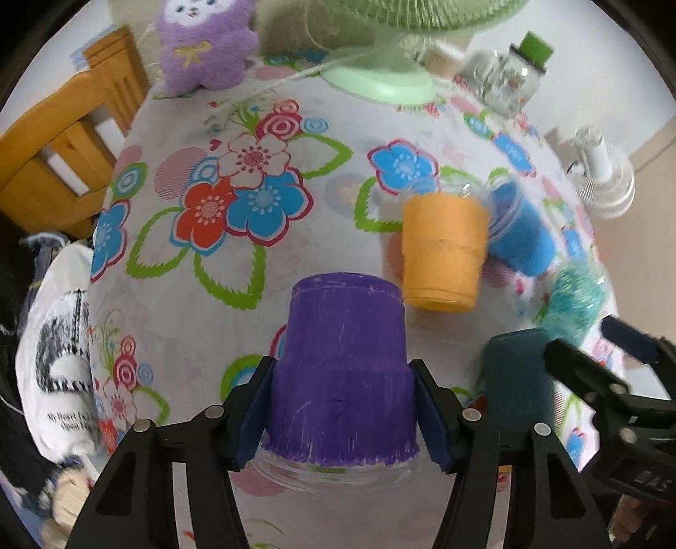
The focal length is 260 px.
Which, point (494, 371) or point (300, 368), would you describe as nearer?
point (300, 368)

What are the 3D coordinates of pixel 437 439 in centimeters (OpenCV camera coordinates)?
(3.2, 4.7, 7.1)

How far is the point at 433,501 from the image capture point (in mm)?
157

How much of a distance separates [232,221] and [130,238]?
0.104 m

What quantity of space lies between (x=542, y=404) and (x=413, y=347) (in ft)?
0.382

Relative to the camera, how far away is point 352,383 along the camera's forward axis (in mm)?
83

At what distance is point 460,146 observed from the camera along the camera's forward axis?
259 millimetres

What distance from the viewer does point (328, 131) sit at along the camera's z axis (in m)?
0.231

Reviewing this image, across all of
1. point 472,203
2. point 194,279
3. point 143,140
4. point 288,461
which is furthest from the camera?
point 143,140

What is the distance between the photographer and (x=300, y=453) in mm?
72

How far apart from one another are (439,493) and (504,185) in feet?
0.899

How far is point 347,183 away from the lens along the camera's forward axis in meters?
0.216

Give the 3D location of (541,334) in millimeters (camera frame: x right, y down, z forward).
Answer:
(157, 31, 155)

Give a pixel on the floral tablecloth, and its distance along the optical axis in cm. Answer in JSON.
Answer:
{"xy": [190, 295], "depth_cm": 17.2}

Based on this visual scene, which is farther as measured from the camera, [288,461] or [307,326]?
[307,326]

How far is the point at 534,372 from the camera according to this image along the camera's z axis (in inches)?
5.71

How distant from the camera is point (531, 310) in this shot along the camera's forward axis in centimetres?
21.6

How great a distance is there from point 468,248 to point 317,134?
18.8 cm

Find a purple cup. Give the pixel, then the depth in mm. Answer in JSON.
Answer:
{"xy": [344, 372], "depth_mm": 85}
